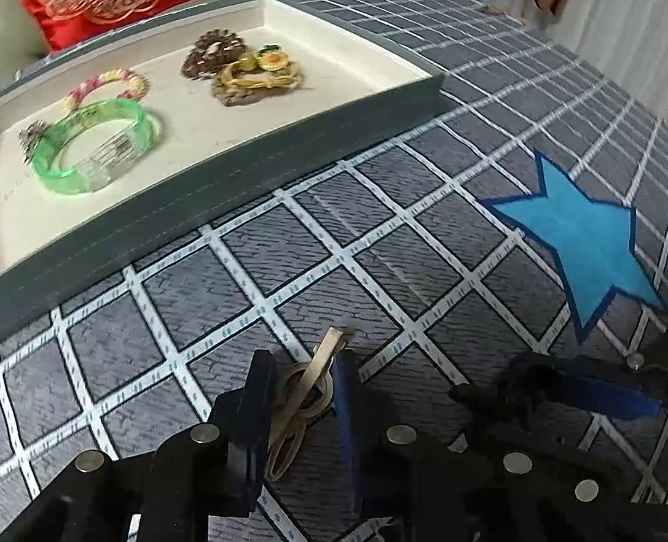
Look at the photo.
Question: Which would the camera see as farther away: the point at (153,164) or the point at (318,358)? Use a full sentence.
Answer: For the point at (153,164) versus the point at (318,358), the deeper object is the point at (153,164).

Question: Which would the camera see as farther away: the point at (442,298) or the point at (366,388)? Use a full sentence.
Answer: For the point at (442,298) versus the point at (366,388), the deeper object is the point at (442,298).

Question: Estimate the camera's range to the point at (424,364). Give it in centimeters. Use a full sentence.
Answer: Measured from the camera, the point at (424,364) is 13 centimeters away.

Question: Now find how far the point at (199,335) is from the point at (366,388). Give it in centimeters. Use a full sentence.
Answer: The segment joining the point at (366,388) and the point at (199,335) has a length of 7 centimeters.

Question: Distance of the point at (424,364) relative to the point at (442,298)? Give it in centimeters. Use a full sentence.
Answer: The distance separating the point at (442,298) and the point at (424,364) is roughly 3 centimeters.

